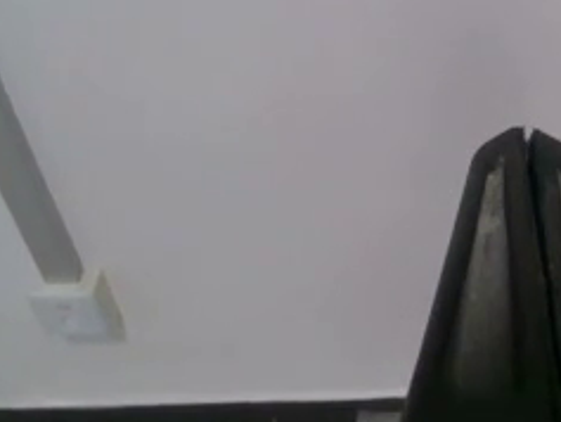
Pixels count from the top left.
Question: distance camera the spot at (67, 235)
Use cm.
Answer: Approx. 70.1 centimetres.

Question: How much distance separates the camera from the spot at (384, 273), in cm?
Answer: Approx. 69.9 centimetres.

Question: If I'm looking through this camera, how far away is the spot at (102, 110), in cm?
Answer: Approx. 61.2 centimetres.

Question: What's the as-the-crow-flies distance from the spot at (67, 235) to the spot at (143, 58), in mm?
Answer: Approx. 196 millimetres.

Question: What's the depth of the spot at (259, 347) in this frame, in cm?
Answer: Approx. 78.4 centimetres.

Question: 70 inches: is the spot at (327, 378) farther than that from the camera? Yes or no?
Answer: No.

